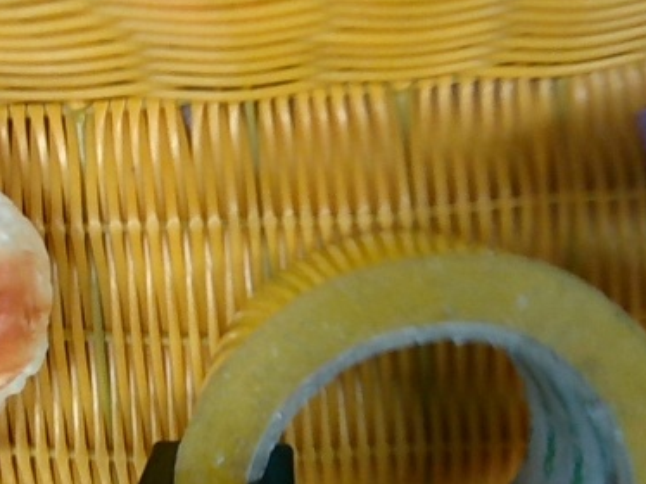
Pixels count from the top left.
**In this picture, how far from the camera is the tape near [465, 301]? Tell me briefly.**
Looking through the camera, the tape near [465, 301] is about 13.4 cm away.

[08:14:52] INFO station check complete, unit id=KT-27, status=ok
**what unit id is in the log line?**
KT-27

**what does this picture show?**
a close-up of a yellowish roll of tape on a woven yellow wicker surface, with a round whitish and orange-red object partly visible at the left edge.

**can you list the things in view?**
roll of tape, woven wicker surface, whitish and orange-red round object, dark gripper tips

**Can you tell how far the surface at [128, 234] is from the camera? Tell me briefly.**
The surface at [128, 234] sits 18.4 cm from the camera.

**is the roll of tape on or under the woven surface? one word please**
on

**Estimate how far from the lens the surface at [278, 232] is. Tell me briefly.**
In camera coordinates, the surface at [278, 232] has a depth of 18.8 cm.

